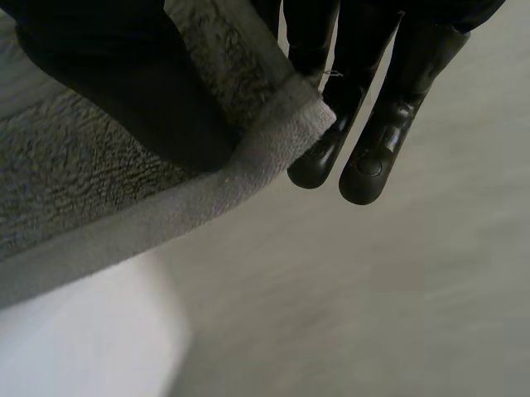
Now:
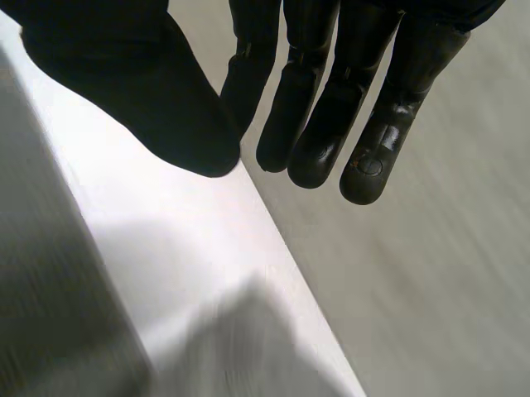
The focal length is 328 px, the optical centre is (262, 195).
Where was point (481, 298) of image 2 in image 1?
[266, 225]
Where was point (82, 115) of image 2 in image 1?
out of view
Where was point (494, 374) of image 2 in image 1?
[269, 286]
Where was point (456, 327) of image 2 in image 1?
[244, 249]
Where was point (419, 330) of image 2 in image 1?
[214, 253]
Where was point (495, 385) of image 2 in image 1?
[268, 294]
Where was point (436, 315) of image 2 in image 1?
[229, 240]
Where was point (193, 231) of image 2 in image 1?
out of view
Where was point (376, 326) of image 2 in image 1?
[177, 250]
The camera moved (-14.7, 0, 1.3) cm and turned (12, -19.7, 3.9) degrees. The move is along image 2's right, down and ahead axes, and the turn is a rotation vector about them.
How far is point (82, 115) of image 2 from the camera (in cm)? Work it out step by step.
Match in image 1: out of view, so can't triangulate
Estimated depth ≈ 34.0 cm
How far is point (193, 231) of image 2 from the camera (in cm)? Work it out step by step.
Match in image 1: out of view, so can't triangulate
Estimated depth ≈ 40.3 cm
